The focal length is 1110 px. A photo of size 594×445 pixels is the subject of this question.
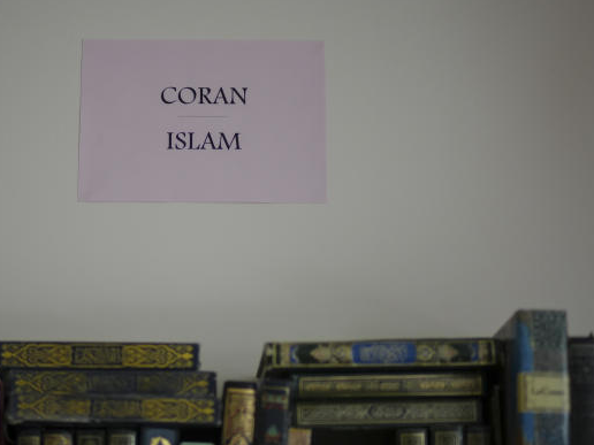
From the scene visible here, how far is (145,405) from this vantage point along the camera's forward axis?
3.92 ft

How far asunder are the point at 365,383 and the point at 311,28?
22.7 inches

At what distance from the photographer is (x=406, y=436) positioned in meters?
1.24

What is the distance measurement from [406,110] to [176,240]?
1.21 feet

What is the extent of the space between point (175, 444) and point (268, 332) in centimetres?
30

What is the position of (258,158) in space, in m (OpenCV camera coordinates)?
(-0.05, -0.09, 1.53)

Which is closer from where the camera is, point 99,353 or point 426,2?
point 99,353

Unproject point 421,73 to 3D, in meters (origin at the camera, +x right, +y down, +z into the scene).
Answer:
(0.17, -0.21, 1.59)

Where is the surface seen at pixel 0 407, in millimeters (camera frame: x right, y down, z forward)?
(-325, 204, 1195)

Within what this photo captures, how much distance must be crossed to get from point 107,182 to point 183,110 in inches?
5.7

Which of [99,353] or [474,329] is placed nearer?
[99,353]

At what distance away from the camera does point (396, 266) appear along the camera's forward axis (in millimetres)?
1510

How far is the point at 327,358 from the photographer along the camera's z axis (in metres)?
1.25

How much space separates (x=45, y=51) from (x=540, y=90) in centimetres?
69

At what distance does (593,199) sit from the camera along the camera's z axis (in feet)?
5.11

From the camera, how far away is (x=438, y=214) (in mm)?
1536

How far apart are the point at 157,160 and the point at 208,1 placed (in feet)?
0.82

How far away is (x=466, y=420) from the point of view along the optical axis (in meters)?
1.25

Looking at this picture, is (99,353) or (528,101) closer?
(99,353)

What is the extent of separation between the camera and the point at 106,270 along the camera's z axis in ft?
4.85

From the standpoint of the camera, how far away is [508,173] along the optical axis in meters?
1.56
